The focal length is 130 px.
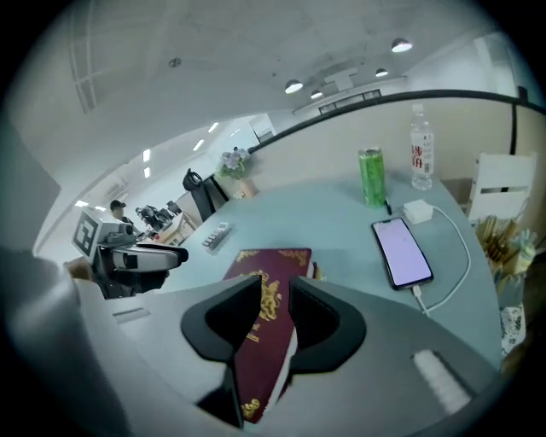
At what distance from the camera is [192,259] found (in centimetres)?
50.5

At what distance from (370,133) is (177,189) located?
20.774ft

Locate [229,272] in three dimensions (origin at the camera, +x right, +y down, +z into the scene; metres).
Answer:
(-0.085, 0.116, 0.219)

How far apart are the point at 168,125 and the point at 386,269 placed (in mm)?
3313

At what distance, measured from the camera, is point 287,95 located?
4140 millimetres

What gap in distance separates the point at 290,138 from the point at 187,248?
78.7cm

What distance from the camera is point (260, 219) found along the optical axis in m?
0.521

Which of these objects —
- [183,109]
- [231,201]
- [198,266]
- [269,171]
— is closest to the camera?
[198,266]

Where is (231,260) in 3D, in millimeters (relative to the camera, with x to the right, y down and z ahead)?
(-142, 162, 389)

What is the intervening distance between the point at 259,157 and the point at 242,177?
0.571 feet

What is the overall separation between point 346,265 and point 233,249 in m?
0.361

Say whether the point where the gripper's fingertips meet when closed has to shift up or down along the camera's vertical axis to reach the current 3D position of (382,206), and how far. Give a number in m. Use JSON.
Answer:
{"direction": "up", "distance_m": 0.064}

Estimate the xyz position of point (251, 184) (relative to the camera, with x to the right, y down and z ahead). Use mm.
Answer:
(-153, -170, 802)

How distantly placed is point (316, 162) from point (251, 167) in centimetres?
38.7

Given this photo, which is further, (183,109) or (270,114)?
(270,114)

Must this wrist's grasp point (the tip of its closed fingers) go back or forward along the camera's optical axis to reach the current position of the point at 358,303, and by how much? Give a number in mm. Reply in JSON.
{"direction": "back", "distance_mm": 54}

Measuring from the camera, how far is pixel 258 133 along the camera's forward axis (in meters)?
4.857

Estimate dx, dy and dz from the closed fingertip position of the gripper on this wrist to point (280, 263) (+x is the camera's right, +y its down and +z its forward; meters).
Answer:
(0.015, 0.029, 0.085)

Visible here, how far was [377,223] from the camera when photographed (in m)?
0.246

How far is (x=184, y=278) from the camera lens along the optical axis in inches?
16.13

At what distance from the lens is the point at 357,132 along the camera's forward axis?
378 mm

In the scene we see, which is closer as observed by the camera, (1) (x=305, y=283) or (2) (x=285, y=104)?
(1) (x=305, y=283)

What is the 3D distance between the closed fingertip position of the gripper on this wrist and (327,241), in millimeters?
228

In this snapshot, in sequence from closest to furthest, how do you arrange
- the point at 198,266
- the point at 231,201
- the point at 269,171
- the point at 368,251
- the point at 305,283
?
the point at 305,283, the point at 368,251, the point at 198,266, the point at 269,171, the point at 231,201

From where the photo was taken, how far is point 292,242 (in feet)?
1.119

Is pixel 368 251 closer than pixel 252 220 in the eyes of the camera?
Yes

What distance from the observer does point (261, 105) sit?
11.805 ft
